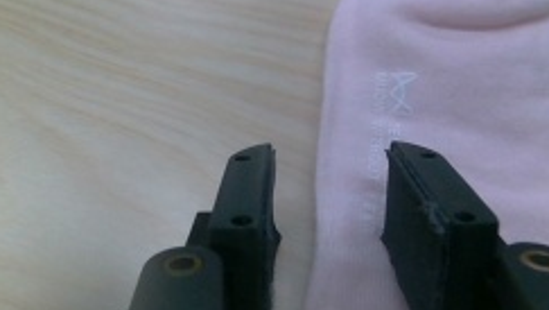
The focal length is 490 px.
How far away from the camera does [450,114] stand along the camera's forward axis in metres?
0.112

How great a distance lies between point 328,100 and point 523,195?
0.049 metres

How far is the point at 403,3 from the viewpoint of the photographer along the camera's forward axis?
0.139m

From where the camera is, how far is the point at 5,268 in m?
0.111

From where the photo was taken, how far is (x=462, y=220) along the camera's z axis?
2.80 inches

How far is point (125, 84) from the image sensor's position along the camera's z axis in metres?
0.136

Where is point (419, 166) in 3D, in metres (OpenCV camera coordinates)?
(0.026, 0.002, 0.086)

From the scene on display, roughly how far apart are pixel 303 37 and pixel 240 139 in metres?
0.038

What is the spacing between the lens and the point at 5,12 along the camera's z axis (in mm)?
152

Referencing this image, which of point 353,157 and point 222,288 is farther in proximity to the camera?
point 353,157

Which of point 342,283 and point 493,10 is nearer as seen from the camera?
point 342,283

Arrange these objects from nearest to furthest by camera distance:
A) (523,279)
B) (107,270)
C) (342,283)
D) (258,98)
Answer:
1. (523,279)
2. (342,283)
3. (107,270)
4. (258,98)

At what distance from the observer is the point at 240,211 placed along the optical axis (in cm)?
7.6

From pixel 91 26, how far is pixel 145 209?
0.064 m

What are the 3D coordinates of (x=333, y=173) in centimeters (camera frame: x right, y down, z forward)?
(1.2, 0.4, 10.2)

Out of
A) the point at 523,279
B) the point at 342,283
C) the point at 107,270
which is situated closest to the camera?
the point at 523,279

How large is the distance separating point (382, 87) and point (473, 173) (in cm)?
3.2

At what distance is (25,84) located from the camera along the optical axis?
5.41 inches

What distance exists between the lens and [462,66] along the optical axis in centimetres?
12.1

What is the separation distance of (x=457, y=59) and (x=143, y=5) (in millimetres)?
94

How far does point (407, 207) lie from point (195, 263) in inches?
1.44

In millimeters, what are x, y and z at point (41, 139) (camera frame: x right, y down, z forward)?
(-60, -4, 128)

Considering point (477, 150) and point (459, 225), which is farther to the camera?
point (477, 150)
